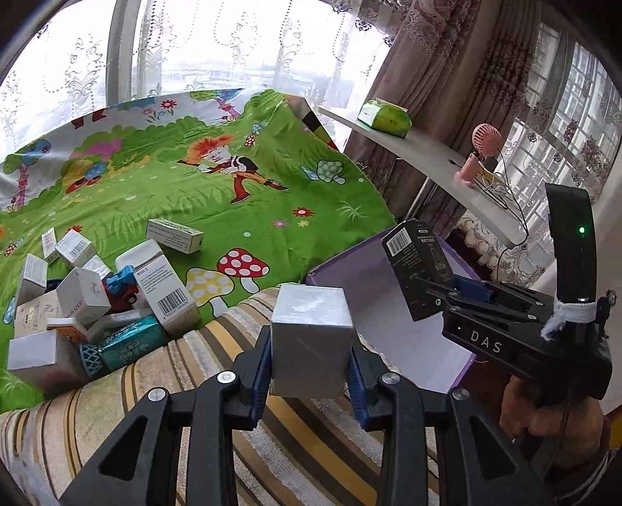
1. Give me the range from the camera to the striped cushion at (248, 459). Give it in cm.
Somewhere near 9.3 cm.
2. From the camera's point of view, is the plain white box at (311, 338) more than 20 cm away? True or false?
false
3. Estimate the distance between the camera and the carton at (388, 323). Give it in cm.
About 36.1 cm.
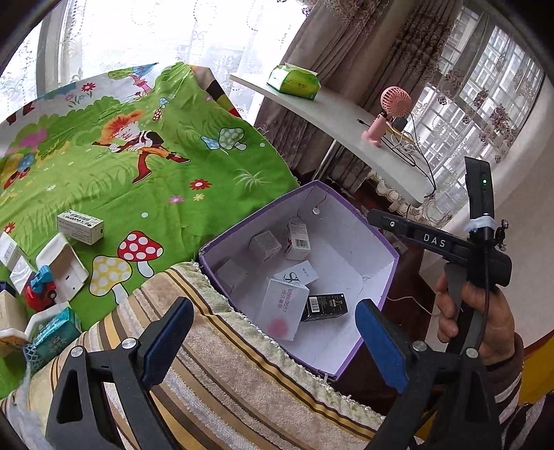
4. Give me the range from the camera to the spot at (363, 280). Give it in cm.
Somewhere near 46.2 cm.
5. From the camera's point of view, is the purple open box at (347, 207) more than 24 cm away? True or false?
true
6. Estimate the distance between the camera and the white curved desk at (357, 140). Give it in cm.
About 45.7 cm.
